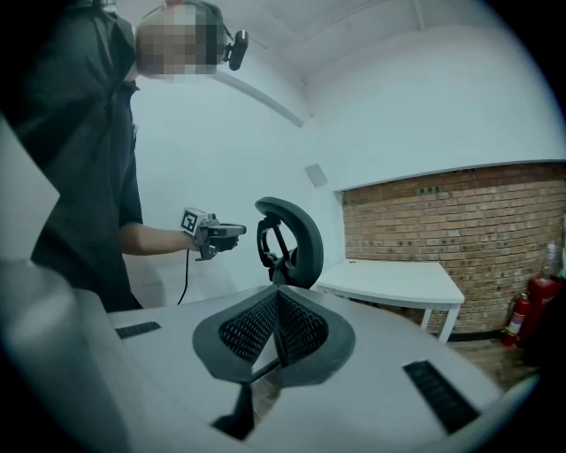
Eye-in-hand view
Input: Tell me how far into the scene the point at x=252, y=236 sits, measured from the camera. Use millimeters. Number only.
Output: 764
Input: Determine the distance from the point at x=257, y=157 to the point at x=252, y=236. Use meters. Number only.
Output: 0.530
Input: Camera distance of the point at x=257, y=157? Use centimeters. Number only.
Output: 84.4
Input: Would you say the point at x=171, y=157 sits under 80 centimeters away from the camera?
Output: yes
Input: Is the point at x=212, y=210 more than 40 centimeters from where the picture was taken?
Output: yes
